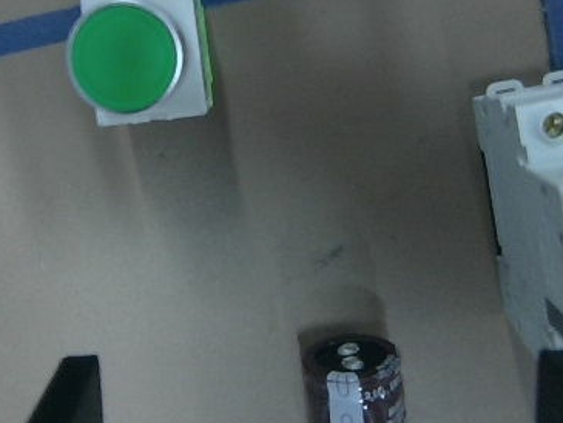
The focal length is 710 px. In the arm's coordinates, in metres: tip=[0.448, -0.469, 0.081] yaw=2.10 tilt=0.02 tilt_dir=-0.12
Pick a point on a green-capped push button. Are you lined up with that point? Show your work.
Green-capped push button: pixel (131, 54)
Going straight down, the gripper lands at: (297, 258)
Error right in the picture ~ -0.042 m
Error up in the picture ~ 0.070 m
Picture right, in the arm's axes = (cos(yaw), sin(yaw)) = (cos(2.10), sin(2.10)) = (-0.505, 0.863)
Picture up, in the arm's axes = (-sin(yaw), cos(yaw)) = (-0.863, -0.505)
Move = error right * picture right + error up * picture up = -0.042 * (-0.505, 0.863) + 0.070 * (-0.863, -0.505) = (-0.039, -0.072) m
Target = tip + move = (0.448, -0.469) + (-0.039, -0.072) = (0.409, -0.541) m
Length of the move = sqrt((-0.039)**2 + (-0.072)**2) = 0.082 m
Lined up (within 0.02 m)? 0.082 >= 0.02, so no
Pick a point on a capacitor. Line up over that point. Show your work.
Capacitor: pixel (358, 408)
Going straight down, the gripper lands at: (297, 258)
Error right in the picture ~ 0.017 m
Error up in the picture ~ -0.037 m
Picture right, in the arm's axes = (cos(yaw), sin(yaw)) = (cos(2.10), sin(2.10)) = (-0.505, 0.863)
Picture up, in the arm's axes = (-sin(yaw), cos(yaw)) = (-0.863, -0.505)
Move = error right * picture right + error up * picture up = 0.017 * (-0.505, 0.863) + (-0.037) * (-0.863, -0.505) = (0.023, 0.033) m
Target = tip + move = (0.448, -0.469) + (0.023, 0.033) = (0.471, -0.436) m
Length of the move = sqrt(0.023**2 + 0.033**2) = 0.040 m
Lined up before the move (within 0.02 m)? 0.040 >= 0.02, so no
